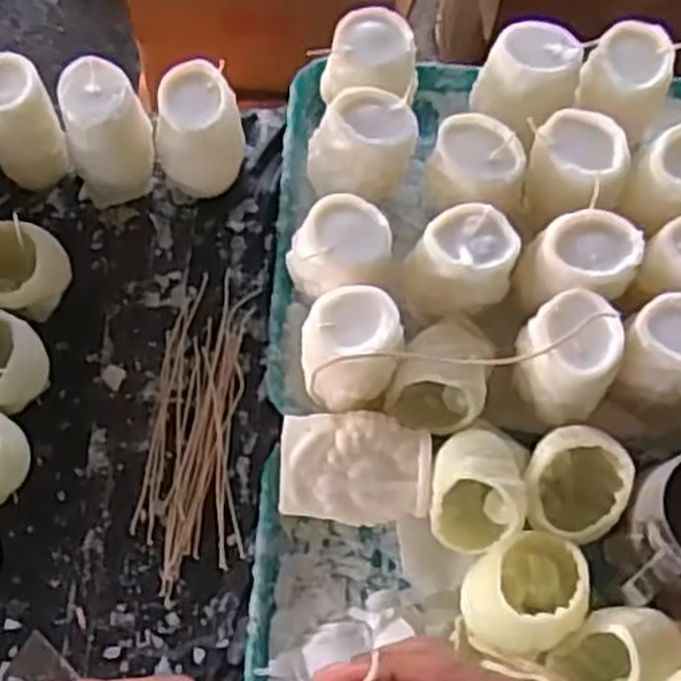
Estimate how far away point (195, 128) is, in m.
0.687
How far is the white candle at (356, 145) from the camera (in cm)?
70.8
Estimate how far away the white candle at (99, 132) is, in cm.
72.2
